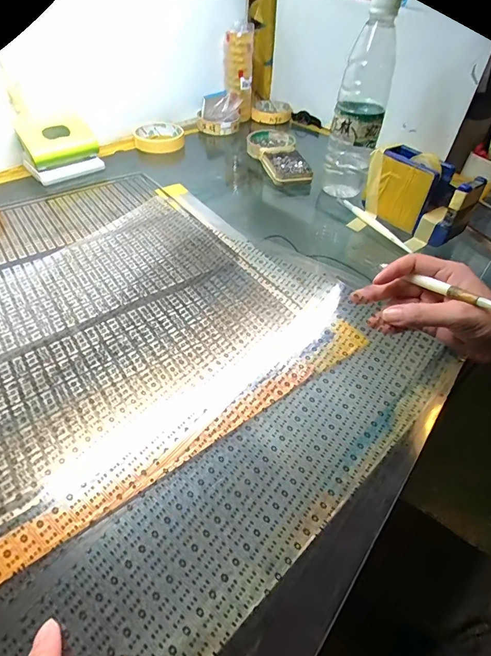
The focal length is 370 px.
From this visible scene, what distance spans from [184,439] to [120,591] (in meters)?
0.094

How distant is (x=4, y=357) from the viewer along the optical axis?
12.52 inches

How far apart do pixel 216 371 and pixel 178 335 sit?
54mm

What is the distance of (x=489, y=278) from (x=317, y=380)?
0.386 m

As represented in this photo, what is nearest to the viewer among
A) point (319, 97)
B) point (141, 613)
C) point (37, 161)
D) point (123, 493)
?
point (141, 613)

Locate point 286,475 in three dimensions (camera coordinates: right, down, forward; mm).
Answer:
(28, 103, 262)

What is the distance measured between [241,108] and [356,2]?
0.276m

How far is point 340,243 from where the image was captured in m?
0.628

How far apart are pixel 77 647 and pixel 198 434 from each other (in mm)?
130

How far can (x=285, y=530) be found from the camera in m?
0.239

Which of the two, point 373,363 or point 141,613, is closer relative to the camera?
point 141,613

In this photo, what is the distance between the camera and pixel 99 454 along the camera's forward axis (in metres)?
0.263

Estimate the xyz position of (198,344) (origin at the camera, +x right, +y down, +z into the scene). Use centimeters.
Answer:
(-4.2, 1.4, 33.6)

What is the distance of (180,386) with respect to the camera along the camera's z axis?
0.305 meters

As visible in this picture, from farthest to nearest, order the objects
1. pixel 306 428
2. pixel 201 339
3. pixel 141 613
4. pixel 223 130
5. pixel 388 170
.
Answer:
1. pixel 223 130
2. pixel 388 170
3. pixel 201 339
4. pixel 306 428
5. pixel 141 613

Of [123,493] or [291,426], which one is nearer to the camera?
[123,493]

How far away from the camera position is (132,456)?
10.40 inches

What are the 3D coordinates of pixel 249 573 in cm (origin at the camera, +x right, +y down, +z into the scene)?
(0.3, 14.4, 22.2)

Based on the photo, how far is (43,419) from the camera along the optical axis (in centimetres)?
27.9

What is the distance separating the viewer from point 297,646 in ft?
1.117

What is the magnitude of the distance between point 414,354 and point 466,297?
6.3 cm

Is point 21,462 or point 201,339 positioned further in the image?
point 201,339

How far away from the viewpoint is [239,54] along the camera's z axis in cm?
70.0
